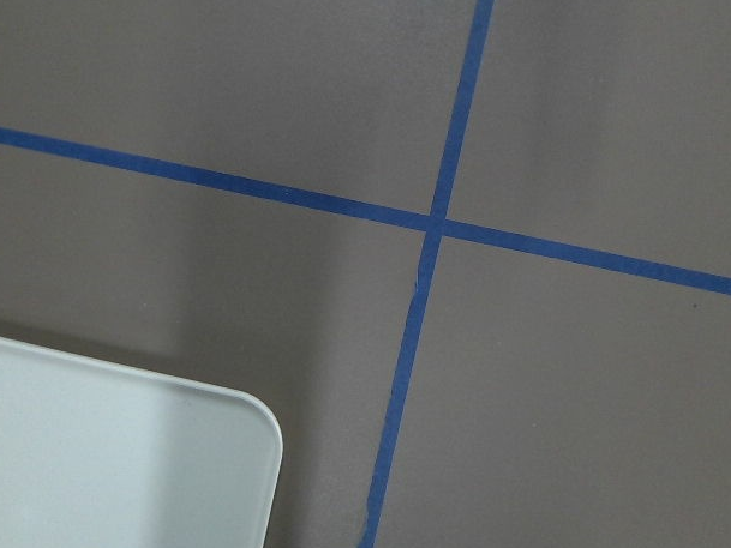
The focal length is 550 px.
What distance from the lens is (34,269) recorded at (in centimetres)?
34.9

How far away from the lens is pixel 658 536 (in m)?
0.348

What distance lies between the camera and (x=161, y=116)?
34.1cm

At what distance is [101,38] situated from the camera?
1.115 ft

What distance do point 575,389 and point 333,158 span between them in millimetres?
207

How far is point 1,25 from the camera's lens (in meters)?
0.341

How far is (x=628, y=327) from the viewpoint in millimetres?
340

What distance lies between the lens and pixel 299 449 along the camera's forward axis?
0.350 metres

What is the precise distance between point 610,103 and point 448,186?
109 mm

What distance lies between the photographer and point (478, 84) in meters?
0.334

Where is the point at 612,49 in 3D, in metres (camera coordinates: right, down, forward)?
(0.149, -0.135, 0.331)

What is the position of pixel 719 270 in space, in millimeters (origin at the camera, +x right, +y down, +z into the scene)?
(217, -2, 337)

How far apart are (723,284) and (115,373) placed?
380 millimetres

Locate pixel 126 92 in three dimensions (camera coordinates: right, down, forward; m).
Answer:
(-0.147, -0.112, 0.341)

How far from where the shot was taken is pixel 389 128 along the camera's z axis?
0.338 m

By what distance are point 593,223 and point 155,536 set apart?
0.338m

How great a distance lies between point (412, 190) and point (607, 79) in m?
0.135
